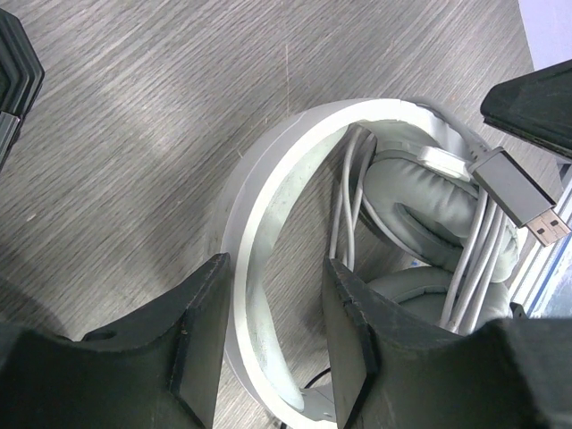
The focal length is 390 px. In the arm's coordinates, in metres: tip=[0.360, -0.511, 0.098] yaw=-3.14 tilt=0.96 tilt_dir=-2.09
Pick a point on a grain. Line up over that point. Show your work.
Grain: pixel (126, 89)
Going straight down, the gripper lands at: (259, 258)
Gap right in the picture ≈ -0.037 m
Gap up in the picture ≈ 0.074 m
Picture right, in the arm's axes = (cos(yaw), sin(yaw)) = (cos(-3.14), sin(-3.14)) = (-1.000, -0.002)
Picture up, in the arm's axes = (-sin(yaw), cos(yaw)) = (0.002, -1.000)
Move = gap right × picture right + gap up × picture up = -0.037 × (-1.000, -0.002) + 0.074 × (0.002, -1.000) = (0.037, -0.074) m
New position = tip + move = (0.360, -0.511) + (0.037, -0.074) = (0.397, -0.585) m
Distance to move = √(0.037² + (-0.074)²) = 0.083 m
Lined up already (within 0.02 m)? 0.083 ≥ 0.02, so no
